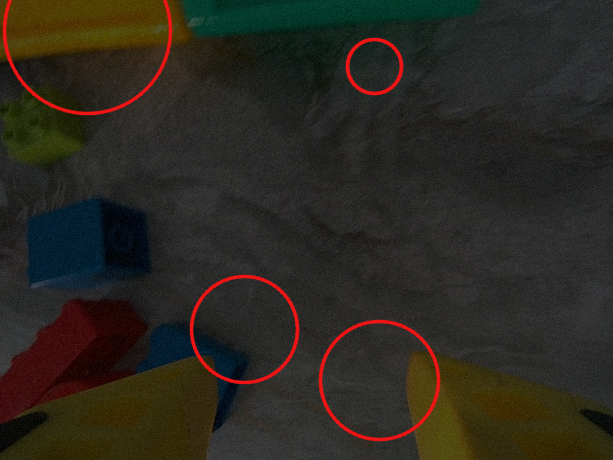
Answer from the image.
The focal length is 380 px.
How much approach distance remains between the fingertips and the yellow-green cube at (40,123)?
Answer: 12.2 cm
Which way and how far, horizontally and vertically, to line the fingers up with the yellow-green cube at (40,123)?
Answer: Left by 13.4 cm, up by 4.1 cm
